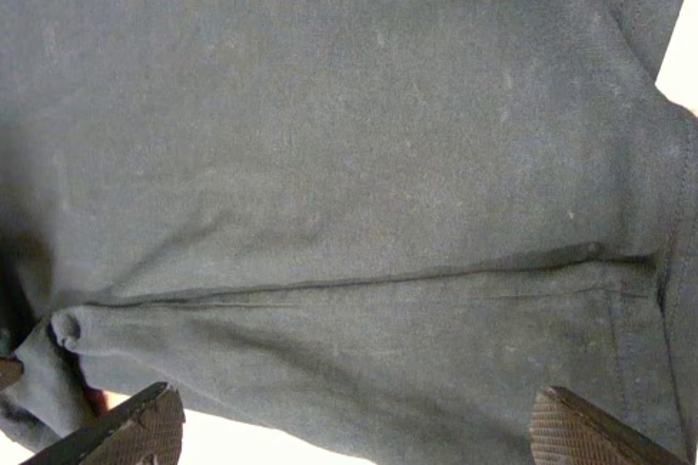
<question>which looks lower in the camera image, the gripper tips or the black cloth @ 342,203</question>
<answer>The gripper tips.</answer>
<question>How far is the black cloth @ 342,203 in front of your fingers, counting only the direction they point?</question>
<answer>Approx. 0.150m.</answer>
